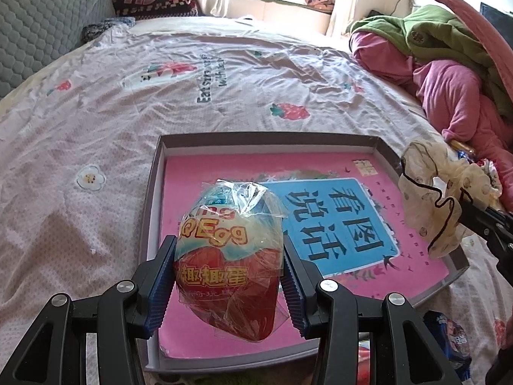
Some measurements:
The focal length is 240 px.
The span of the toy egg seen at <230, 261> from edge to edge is 0.05 m.
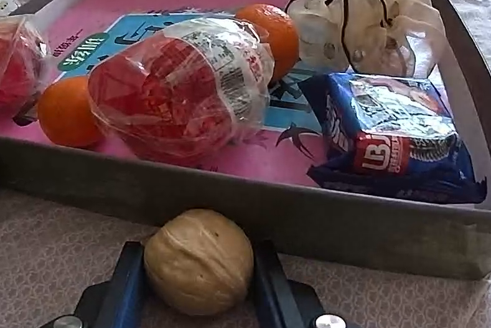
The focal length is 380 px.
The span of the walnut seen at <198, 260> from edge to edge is 0.03 m.
